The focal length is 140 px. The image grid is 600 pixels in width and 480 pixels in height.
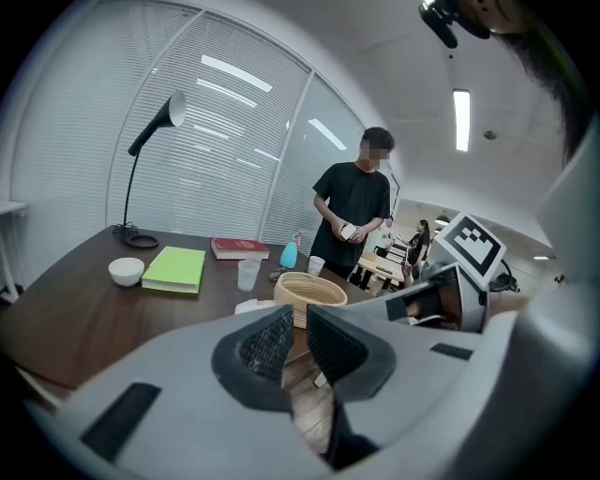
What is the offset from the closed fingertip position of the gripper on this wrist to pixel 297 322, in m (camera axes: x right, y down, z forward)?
(-0.013, 0.156, 0.212)

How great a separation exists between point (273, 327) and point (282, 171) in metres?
1.129

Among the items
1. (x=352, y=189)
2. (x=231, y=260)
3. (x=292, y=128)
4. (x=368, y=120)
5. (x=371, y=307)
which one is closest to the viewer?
(x=371, y=307)

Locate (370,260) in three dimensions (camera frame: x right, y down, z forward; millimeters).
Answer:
(800, 250, 1486)

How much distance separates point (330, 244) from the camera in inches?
38.98

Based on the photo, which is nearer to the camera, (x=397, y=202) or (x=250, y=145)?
(x=250, y=145)

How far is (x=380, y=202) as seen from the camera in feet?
2.896

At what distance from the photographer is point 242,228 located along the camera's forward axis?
3.242ft

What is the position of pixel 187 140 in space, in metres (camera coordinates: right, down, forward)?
(-0.648, -0.570, 0.594)

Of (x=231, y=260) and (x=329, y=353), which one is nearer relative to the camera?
(x=329, y=353)

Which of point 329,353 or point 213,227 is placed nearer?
point 329,353

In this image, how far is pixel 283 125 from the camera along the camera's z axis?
91.0 centimetres

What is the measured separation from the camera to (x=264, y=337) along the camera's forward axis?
0.071 m

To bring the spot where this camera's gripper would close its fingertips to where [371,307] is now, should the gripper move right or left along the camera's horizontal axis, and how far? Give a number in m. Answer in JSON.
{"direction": "right", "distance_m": 0.057}

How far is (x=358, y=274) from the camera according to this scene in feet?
6.121

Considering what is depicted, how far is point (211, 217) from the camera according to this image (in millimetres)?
829

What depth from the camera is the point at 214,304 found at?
313 mm

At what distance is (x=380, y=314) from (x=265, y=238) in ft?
3.554

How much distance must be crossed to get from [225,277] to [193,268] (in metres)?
0.113

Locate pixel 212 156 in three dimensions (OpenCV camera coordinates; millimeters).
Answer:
(-535, -504, 716)

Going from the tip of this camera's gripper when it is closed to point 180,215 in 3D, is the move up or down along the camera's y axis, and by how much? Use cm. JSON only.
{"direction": "up", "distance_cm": 19.2}

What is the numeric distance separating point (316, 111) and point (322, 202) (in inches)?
35.89

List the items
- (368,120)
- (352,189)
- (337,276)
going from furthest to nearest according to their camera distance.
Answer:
(368,120) > (352,189) > (337,276)

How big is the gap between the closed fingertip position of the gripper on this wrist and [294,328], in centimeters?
27.4

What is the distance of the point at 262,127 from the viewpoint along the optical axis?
0.827 meters

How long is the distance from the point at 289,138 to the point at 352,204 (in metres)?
0.711

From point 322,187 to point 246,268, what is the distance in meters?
0.762
